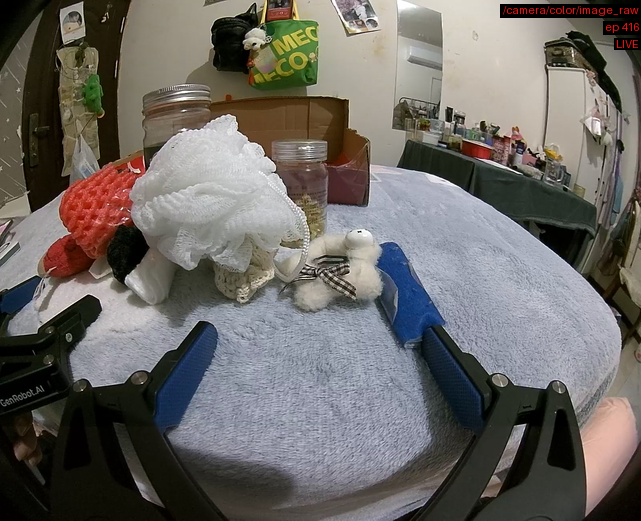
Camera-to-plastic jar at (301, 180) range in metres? 0.163 metres.
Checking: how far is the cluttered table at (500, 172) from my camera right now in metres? 0.677 metres.
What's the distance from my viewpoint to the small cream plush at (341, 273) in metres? 0.125 metres.
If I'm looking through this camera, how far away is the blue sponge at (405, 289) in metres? 0.123 metres.
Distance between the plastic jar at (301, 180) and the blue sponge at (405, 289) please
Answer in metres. 0.098 metres.
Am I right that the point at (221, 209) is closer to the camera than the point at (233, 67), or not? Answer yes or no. Yes.
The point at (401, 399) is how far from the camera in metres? 0.081 metres.
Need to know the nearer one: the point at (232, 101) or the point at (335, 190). The point at (335, 190).
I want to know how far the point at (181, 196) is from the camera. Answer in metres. 0.086 metres.
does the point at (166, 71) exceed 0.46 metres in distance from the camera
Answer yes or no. Yes.
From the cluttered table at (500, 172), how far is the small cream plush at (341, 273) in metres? 0.903 metres.
